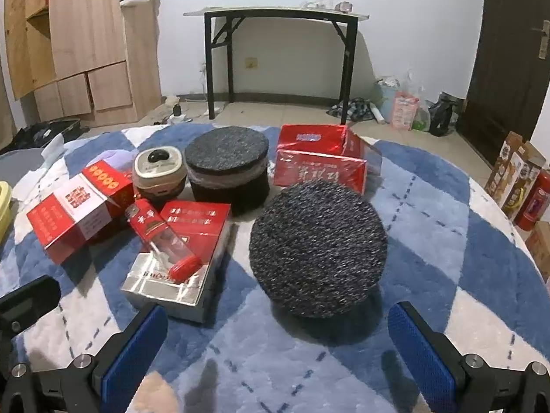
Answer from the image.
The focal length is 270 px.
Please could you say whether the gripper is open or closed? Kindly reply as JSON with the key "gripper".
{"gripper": "open"}
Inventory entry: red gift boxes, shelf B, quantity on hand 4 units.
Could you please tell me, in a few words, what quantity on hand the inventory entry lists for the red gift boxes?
4 units
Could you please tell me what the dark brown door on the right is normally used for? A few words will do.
Entering or leaving a room
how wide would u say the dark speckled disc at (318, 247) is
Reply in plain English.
My estimate is 7.3 centimeters.
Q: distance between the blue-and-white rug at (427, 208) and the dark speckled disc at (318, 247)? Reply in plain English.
Roughly 16.4 centimeters.
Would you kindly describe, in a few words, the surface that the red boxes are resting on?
A blue and white diamond-patterned cloth
